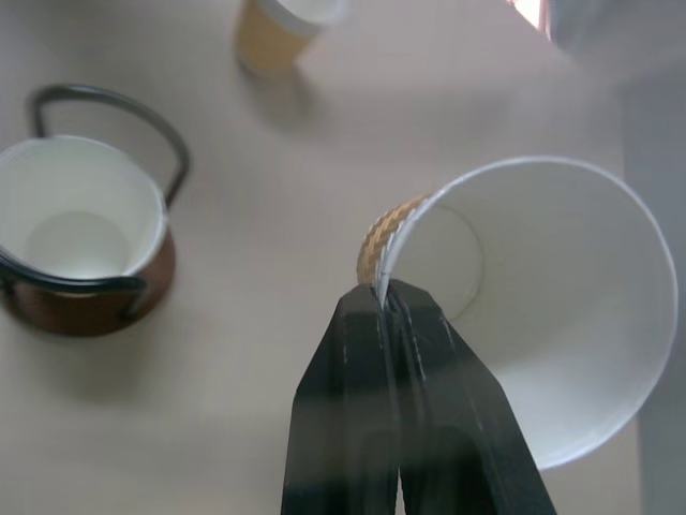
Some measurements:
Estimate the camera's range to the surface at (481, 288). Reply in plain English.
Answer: The surface at (481, 288) is at a depth of 0.159 m.
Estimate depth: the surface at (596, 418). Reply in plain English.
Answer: The distance from the camera to the surface at (596, 418) is 0.095 m.
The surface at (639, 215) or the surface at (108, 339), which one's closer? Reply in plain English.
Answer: Looking at the surface at (108, 339) and the surface at (639, 215), the camera sits closer to the surface at (639, 215).
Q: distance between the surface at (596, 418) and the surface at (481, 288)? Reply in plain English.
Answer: The distance separating the surface at (596, 418) and the surface at (481, 288) is roughly 0.069 m.
